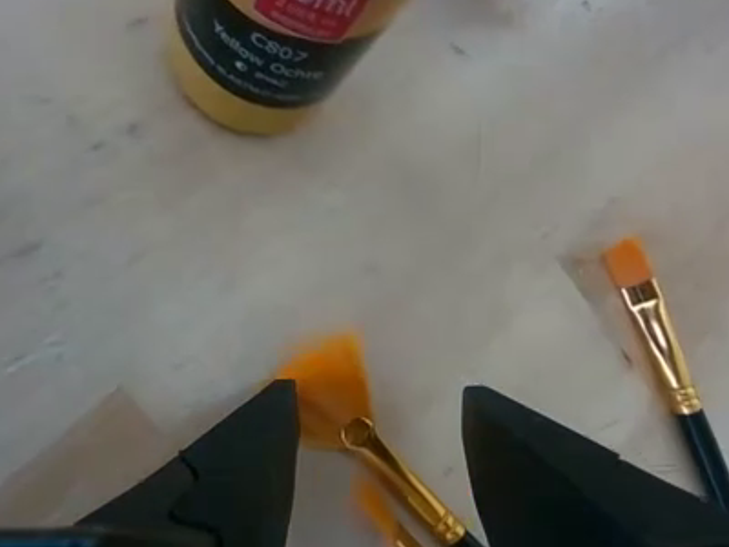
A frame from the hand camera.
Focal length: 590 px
In pixel coordinates, is x of the ochre bottle located at (277, 28) minus x of the thin paintbrush located at (626, 261) positive or negative?
Answer:
negative
If the camera focused exactly on the thin paintbrush located at (626, 261), would the ochre bottle located at (277, 28) be blurred because it lies in front of the focus or behind the focus?
Answer:
in front of the focus
With x increasing rightward in the image, would sorting the list [the ochre bottle located at (277, 28), the thin paintbrush located at (626, 261)] by descending x leave it unchanged?
Answer:
no
